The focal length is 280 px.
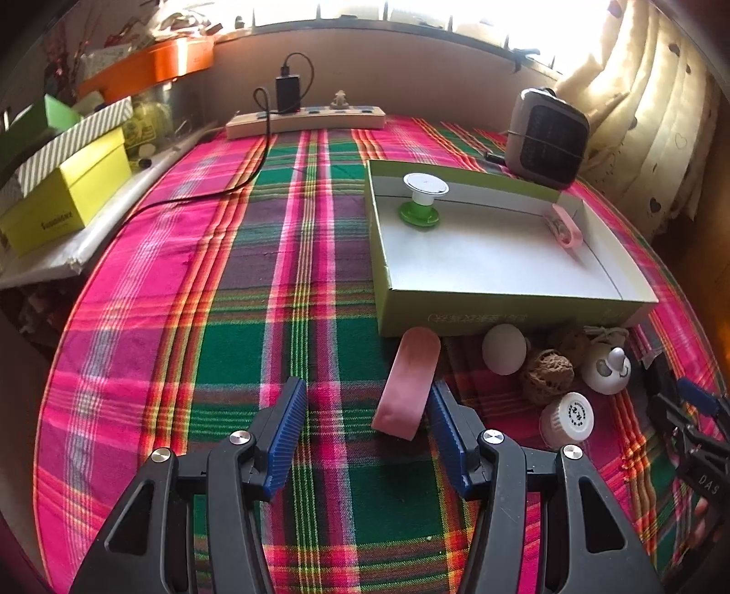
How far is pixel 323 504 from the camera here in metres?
0.095

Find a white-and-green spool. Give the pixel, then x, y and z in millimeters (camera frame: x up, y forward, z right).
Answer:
(423, 201), at (80, 194, 43)

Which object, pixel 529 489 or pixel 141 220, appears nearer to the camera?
pixel 529 489

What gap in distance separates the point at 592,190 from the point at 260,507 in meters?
0.646

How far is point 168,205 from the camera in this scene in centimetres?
22.1

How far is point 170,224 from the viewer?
0.201 metres

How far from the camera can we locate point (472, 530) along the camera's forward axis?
88 mm

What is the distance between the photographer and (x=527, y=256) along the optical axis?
199mm

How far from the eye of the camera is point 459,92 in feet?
1.496

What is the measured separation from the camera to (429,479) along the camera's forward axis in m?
0.104

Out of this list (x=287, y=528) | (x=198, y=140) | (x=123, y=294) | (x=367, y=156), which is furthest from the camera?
(x=198, y=140)

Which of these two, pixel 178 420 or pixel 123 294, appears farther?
pixel 123 294

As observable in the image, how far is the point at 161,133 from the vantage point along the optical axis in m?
0.332

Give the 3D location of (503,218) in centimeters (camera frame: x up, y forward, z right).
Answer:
(8.6, 23.0, 12.9)

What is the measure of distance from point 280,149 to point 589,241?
382 mm

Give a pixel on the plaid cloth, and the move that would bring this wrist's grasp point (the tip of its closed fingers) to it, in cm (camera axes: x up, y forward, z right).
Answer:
(228, 283), offset (5.2, 3.2, -8.6)

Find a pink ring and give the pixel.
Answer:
[566, 226]

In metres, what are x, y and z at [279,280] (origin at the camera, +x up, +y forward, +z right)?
(0.018, 0.167, -0.052)

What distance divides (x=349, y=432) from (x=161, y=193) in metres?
0.314

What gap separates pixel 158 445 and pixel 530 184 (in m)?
0.342
